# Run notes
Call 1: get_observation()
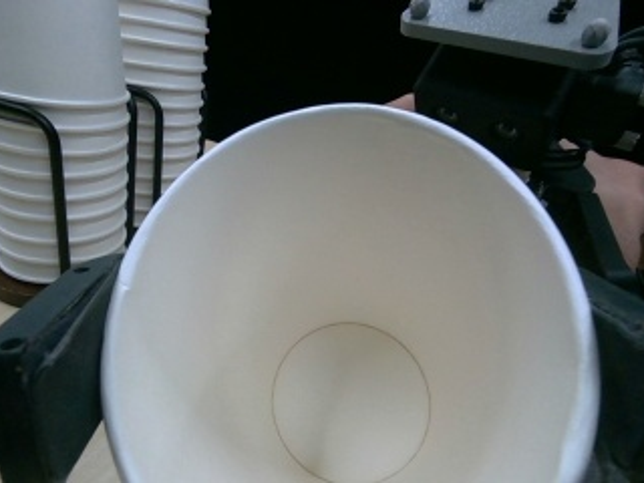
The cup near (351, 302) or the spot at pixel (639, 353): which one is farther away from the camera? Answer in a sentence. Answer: Of the cup near (351, 302) and the spot at pixel (639, 353), the more distant from the viewpoint is the cup near (351, 302).
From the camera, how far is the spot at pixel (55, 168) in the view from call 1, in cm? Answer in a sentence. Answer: The camera sees the spot at pixel (55, 168) in the view from call 1 at a depth of 23.4 cm.
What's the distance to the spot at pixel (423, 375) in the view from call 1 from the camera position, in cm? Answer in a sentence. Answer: Along the camera's viewing axis, the spot at pixel (423, 375) in the view from call 1 is 11.0 cm out.
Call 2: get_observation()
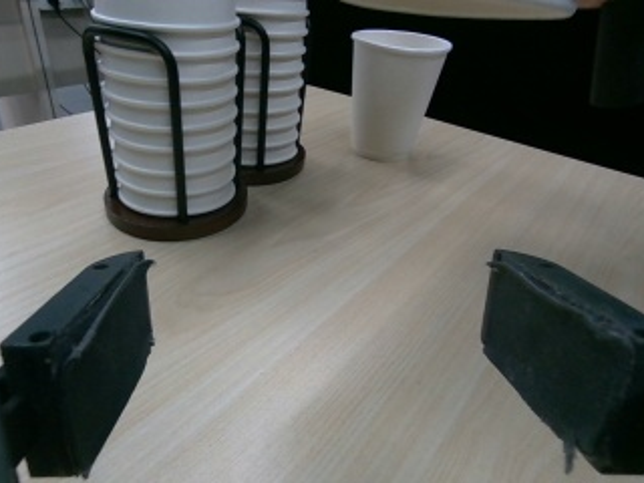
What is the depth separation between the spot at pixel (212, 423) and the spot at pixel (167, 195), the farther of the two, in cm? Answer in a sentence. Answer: From the camera, the spot at pixel (167, 195) is more distant than the spot at pixel (212, 423) by 9.2 cm.
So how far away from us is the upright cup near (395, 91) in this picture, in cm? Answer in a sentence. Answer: The picture puts the upright cup near (395, 91) at a depth of 38.3 cm.
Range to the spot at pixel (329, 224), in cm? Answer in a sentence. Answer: In this image, the depth of the spot at pixel (329, 224) is roughly 32.7 cm.
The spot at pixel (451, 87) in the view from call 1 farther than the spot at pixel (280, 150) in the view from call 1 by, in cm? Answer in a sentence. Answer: Along the optical axis, the spot at pixel (451, 87) in the view from call 1 lies beyond the spot at pixel (280, 150) in the view from call 1 by 4.7 cm.
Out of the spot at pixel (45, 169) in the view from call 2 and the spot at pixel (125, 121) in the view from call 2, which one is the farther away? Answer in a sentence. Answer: When the spot at pixel (45, 169) in the view from call 2 and the spot at pixel (125, 121) in the view from call 2 are compared by camera distance, the farther is the spot at pixel (45, 169) in the view from call 2.
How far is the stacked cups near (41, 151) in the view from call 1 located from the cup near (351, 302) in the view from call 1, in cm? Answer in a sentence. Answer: Measured in 3D, the distance from the stacked cups near (41, 151) in the view from call 1 to the cup near (351, 302) in the view from call 1 is 21.1 cm.
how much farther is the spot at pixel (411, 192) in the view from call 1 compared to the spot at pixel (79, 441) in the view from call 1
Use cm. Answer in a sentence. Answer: The depth of the spot at pixel (411, 192) in the view from call 1 exceeds that of the spot at pixel (79, 441) in the view from call 1 by 2.5 cm.
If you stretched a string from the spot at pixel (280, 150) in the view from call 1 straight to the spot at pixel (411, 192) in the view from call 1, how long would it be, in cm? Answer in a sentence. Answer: The vector from the spot at pixel (280, 150) in the view from call 1 to the spot at pixel (411, 192) in the view from call 1 has a length of 2.9 cm.
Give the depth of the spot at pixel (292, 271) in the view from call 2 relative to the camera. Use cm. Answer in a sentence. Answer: The distance from the camera to the spot at pixel (292, 271) in the view from call 2 comes out to 27.7 cm.
